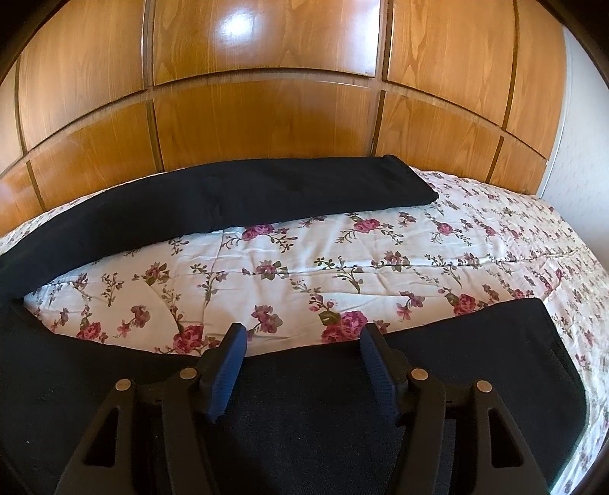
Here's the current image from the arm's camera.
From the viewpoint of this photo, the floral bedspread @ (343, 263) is 7.0 in away.
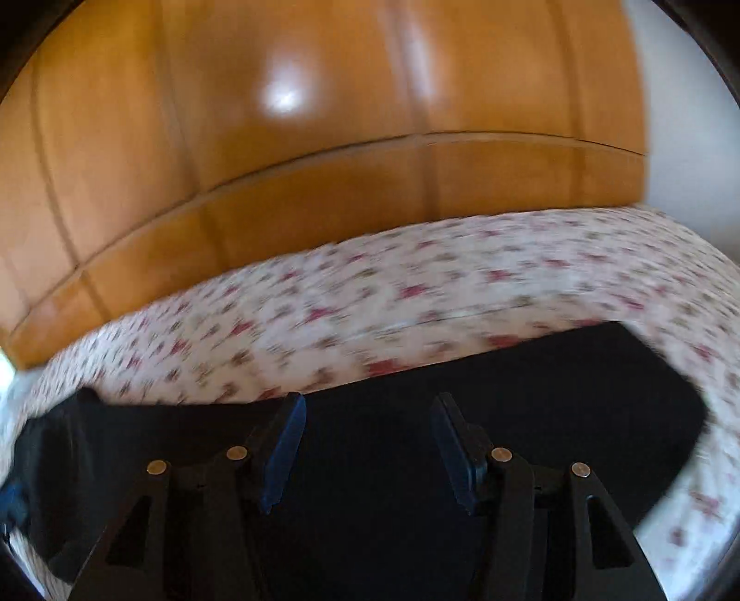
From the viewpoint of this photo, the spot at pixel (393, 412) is 7.1 in away.
